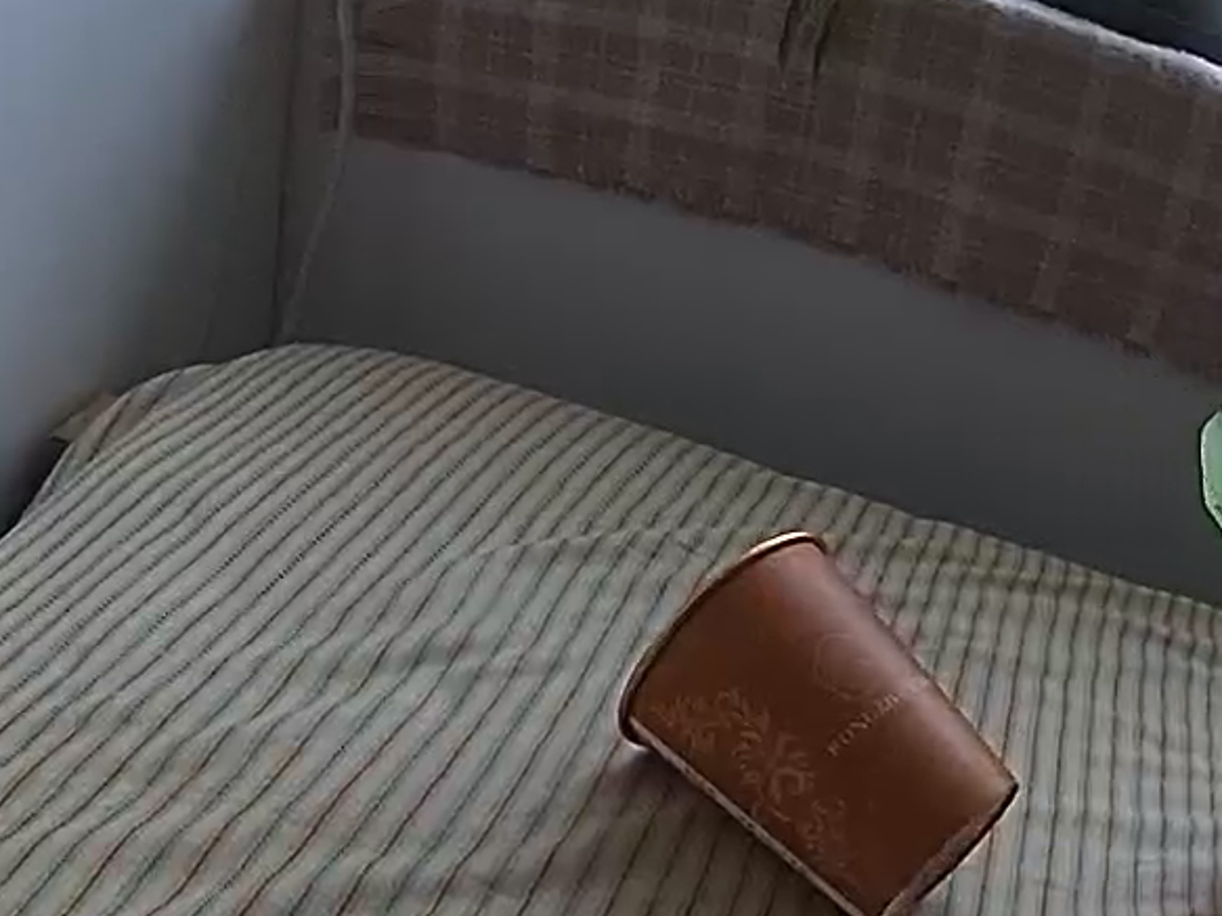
<question>Suppose the image is cut in two down the middle and only the right piece is saved. Is the orange paper cup in the saved piece?</question>
<answer>Yes</answer>
<question>Suppose two grippers wait at opposite side edges of the image. Which one, left or right, has the longer reach to the orange paper cup?</question>
<answer>Left</answer>
